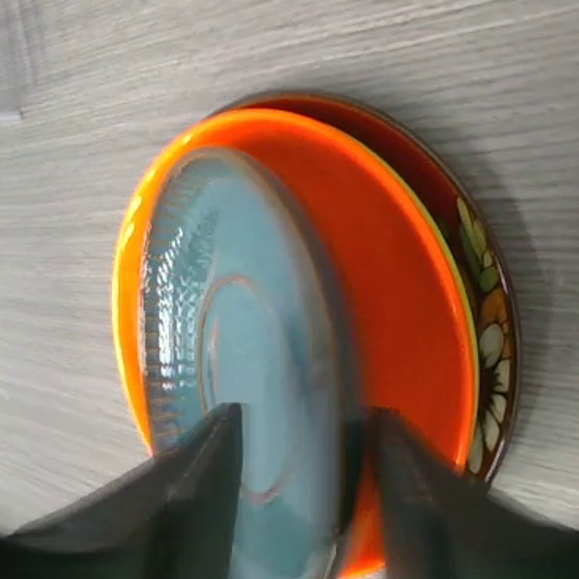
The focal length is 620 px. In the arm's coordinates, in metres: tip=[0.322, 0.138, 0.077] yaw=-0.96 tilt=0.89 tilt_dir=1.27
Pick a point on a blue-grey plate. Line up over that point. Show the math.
Blue-grey plate: pixel (242, 319)
Spot straight below the gripper: (304, 417)
Gap right in the picture ≈ -0.018 m
Gap up in the picture ≈ 0.023 m
Picture right, in the arm's axes = (cos(yaw), sin(yaw)) = (cos(-0.96), sin(-0.96)) = (0.574, -0.819)
Picture up, in the arm's axes = (-sin(yaw), cos(yaw)) = (0.819, 0.574)
Move = gap right × picture right + gap up × picture up = -0.018 × (0.574, -0.819) + 0.023 × (0.819, 0.574) = (0.009, 0.028) m
New position = tip + move = (0.322, 0.138) + (0.009, 0.028) = (0.331, 0.166) m
Length of the move = √(0.009² + 0.028²) = 0.029 m
Lined up to begin with (within 0.02 m)? 0.029 ≥ 0.02, so no
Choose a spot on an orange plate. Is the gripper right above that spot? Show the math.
Orange plate: pixel (399, 280)
Spot straight below the gripper: (304, 417)
Gap right in the picture ≈ 0.014 m
Gap up in the picture ≈ 0.033 m
Picture right, in the arm's axes = (cos(yaw), sin(yaw)) = (cos(-0.96), sin(-0.96)) = (0.574, -0.819)
Picture up, in the arm's axes = (-sin(yaw), cos(yaw)) = (0.819, 0.574)
Move = gap right × picture right + gap up × picture up = 0.014 × (0.574, -0.819) + 0.033 × (0.819, 0.574) = (0.035, 0.007) m
New position = tip + move = (0.322, 0.138) + (0.035, 0.007) = (0.357, 0.145) m
Length of the move = √(0.035² + 0.007²) = 0.036 m
Lined up (within 0.02 m)? 0.036 ≥ 0.02, so no
